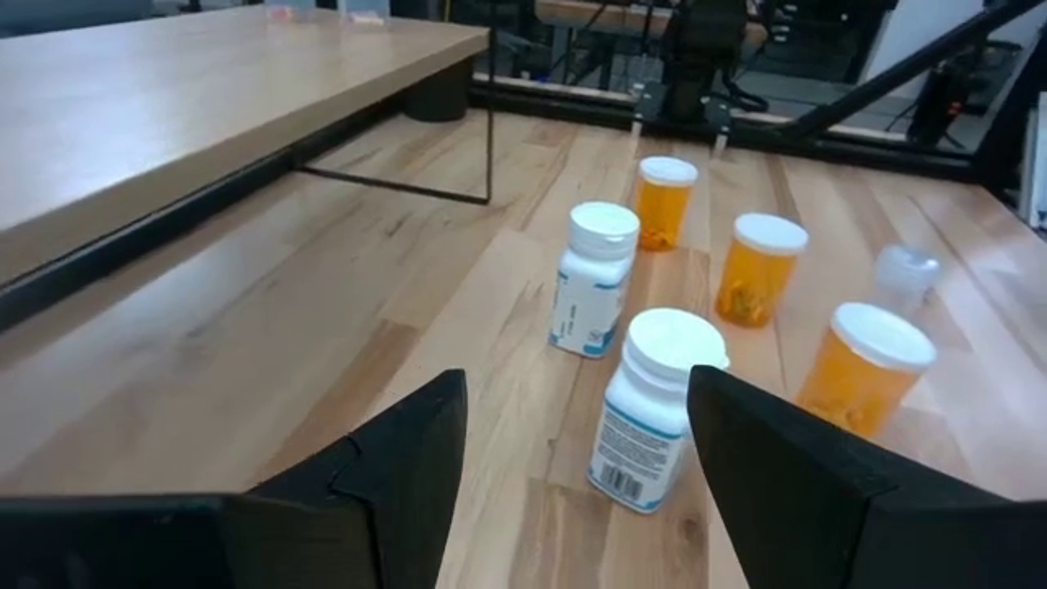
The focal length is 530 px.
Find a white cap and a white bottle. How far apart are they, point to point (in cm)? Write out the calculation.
White cap: at (877, 334), depth ≈ 24.8 cm
White bottle: at (674, 342), depth ≈ 21.0 cm
Offset across the image ≈ 10.7 cm
Depth offset = 24.8 - 21.0 = 3.8 cm
Straight-line distance = √(offset across the image² + depth offset²) = √(10.7² + 3.8²) = 11.4 cm
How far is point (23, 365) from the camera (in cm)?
28.7
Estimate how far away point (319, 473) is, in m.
0.06
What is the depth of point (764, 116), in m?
0.70
